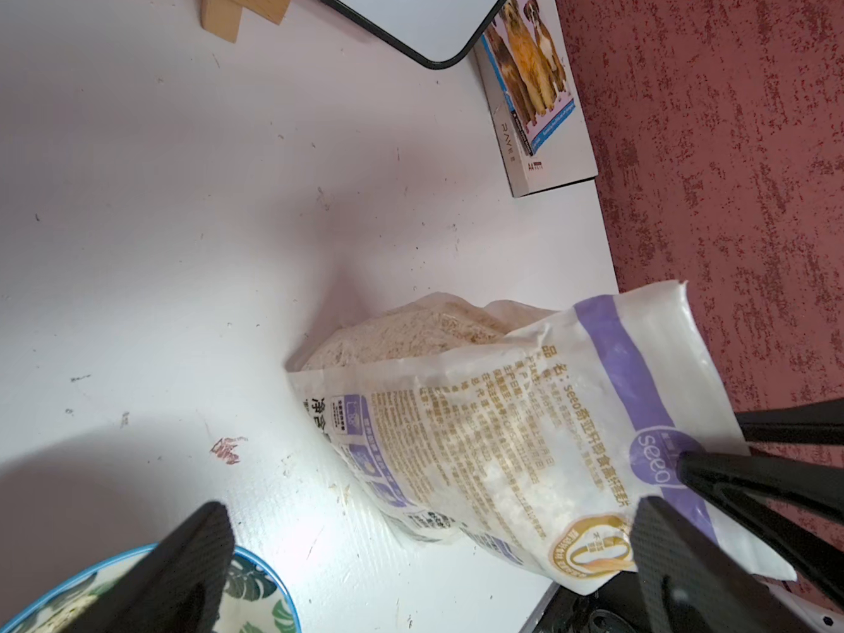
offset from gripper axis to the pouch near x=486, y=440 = right: 2.2 centimetres, down: 4.4 centimetres
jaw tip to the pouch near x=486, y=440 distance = 8.0 centimetres
